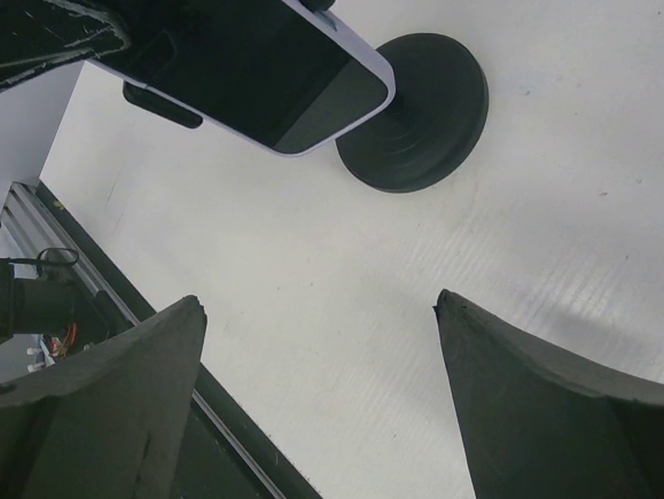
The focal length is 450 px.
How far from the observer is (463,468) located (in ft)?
0.865

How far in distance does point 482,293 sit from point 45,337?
55.3 cm

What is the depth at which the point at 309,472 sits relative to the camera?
1.057 feet

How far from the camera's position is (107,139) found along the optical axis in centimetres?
56.4

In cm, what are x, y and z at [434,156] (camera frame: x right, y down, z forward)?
(6.7, -6.1, 29.4)

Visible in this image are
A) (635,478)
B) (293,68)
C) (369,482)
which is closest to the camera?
(635,478)

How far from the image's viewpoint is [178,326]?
121 millimetres

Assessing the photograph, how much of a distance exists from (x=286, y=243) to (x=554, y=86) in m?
0.218

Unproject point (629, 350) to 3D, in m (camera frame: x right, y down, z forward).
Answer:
(0.151, 0.051, 0.228)

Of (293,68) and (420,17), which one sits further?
(420,17)

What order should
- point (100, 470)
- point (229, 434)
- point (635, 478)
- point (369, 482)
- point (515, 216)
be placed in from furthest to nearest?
1. point (229, 434)
2. point (369, 482)
3. point (515, 216)
4. point (100, 470)
5. point (635, 478)

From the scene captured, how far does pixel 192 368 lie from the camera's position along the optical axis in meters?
0.133

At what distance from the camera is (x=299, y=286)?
13.88 inches

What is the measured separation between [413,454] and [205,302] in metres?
0.227

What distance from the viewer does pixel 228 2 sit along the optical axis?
6.03 inches

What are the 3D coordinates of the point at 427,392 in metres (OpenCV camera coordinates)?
(0.060, 0.091, 0.283)

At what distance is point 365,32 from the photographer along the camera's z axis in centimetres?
35.4

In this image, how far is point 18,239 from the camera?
0.664 meters

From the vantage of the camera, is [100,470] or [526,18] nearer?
[100,470]

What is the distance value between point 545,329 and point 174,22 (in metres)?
0.235

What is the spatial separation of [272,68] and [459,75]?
0.161m

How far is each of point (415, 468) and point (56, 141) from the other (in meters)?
0.657

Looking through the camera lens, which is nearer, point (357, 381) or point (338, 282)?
point (357, 381)
